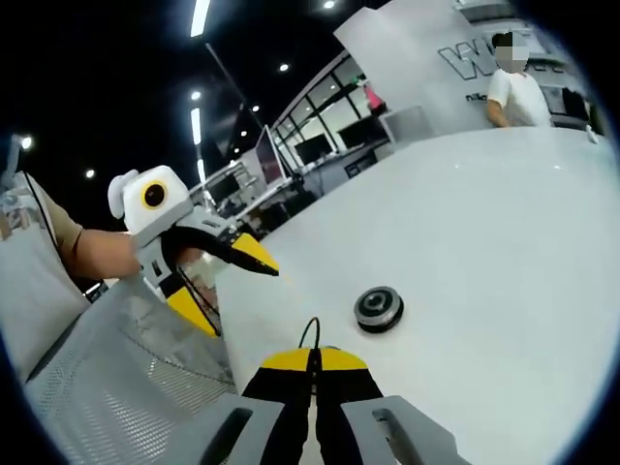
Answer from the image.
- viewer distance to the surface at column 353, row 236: 343 mm
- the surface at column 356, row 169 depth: 2007 mm
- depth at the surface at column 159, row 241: 167 mm
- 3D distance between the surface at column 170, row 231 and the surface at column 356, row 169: 2077 mm
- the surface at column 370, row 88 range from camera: 1761 mm
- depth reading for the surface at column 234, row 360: 210 mm
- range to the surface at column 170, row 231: 187 mm
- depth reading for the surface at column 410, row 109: 1272 mm
